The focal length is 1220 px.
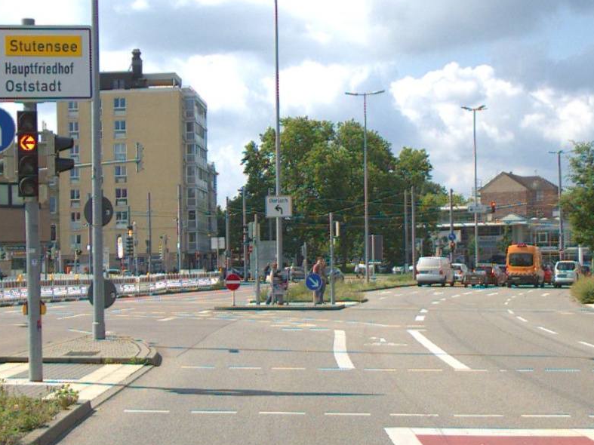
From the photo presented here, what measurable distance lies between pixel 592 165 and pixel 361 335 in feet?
102

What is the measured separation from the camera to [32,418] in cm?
1066

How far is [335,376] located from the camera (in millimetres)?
17391

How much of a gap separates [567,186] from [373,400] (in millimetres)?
43297

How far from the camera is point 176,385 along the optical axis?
15.9 metres

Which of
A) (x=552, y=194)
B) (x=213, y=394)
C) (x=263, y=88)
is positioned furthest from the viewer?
(x=552, y=194)

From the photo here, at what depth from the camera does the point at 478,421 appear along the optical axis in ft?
40.2

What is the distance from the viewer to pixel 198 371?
18152 mm

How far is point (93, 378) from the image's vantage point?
1652 cm

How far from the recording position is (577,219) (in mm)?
55893

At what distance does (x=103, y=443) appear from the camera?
34.2ft

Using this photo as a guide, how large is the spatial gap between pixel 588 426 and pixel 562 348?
11.7 m

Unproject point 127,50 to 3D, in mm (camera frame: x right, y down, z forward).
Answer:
(-2236, -2168, 16156)

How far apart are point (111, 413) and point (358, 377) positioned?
5.44 meters

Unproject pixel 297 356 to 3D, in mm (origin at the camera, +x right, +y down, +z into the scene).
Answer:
(-9, 2243, 21284)

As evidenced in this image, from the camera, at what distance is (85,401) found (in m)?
12.8

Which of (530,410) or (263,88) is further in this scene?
(263,88)

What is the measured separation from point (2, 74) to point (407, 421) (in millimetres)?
7225

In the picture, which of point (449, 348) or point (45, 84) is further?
point (449, 348)

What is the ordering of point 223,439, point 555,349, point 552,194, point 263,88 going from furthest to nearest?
point 552,194 → point 263,88 → point 555,349 → point 223,439

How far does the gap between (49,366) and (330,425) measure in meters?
7.59

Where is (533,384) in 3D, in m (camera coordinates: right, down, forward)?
(3.17, 2.07, 16.36)

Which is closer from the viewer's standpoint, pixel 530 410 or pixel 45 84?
pixel 530 410
